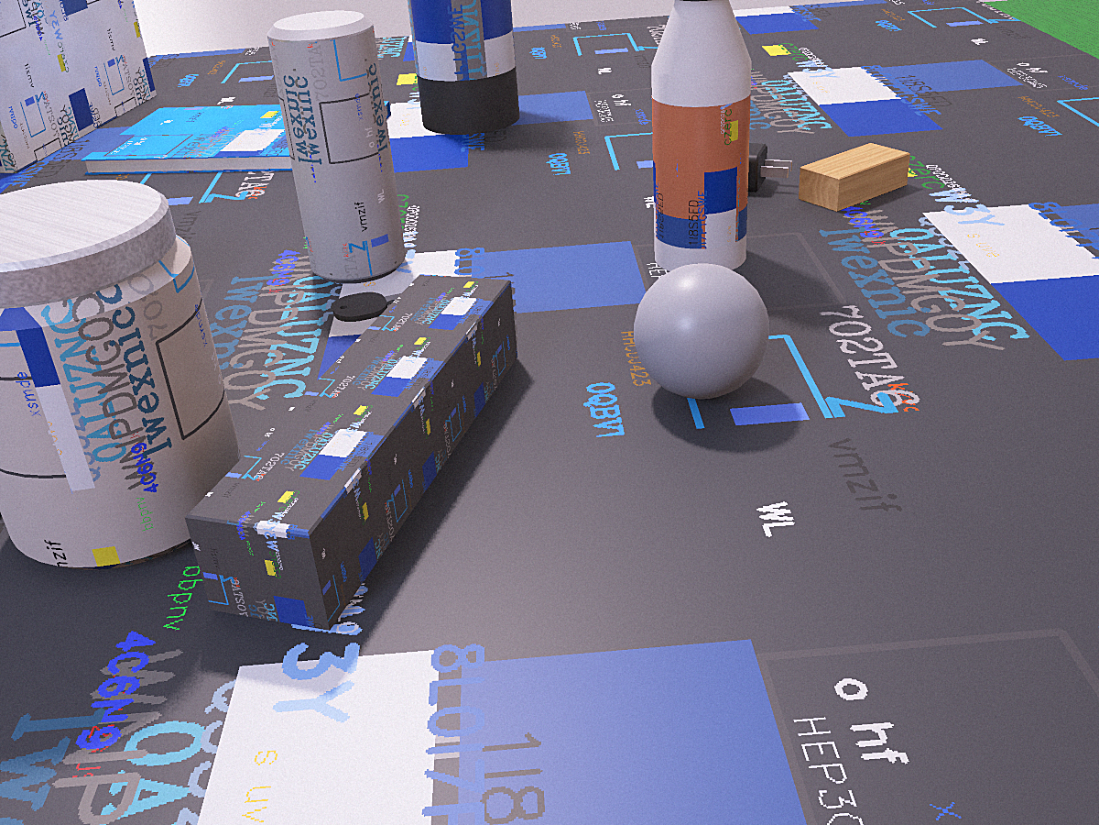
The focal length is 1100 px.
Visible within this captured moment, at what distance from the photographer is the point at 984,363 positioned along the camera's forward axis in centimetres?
48.4

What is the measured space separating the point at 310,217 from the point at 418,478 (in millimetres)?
226

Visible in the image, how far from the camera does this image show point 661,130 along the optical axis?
555 mm

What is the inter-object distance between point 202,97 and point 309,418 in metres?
0.678

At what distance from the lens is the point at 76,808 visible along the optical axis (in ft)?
1.001

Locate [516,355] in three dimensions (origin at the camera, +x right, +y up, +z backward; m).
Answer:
(-0.016, 0.027, -0.513)

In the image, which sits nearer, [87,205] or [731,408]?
[87,205]

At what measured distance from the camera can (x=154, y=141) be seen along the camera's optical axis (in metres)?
0.827

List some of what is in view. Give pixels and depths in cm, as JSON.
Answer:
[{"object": "box", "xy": [353, 455], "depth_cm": 37.7}, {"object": "block", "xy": [854, 176], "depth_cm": 64.3}]

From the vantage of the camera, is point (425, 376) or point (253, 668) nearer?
point (253, 668)

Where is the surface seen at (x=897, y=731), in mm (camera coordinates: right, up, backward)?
(98, -89, -309)

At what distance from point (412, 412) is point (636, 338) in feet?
0.351

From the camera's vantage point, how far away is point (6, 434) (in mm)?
363

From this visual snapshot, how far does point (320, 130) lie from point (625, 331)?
0.184m

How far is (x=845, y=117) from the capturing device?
2.638 ft

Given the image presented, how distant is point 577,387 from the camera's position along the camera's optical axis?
0.489 m

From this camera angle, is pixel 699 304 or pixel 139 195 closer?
pixel 139 195

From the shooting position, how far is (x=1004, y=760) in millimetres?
299
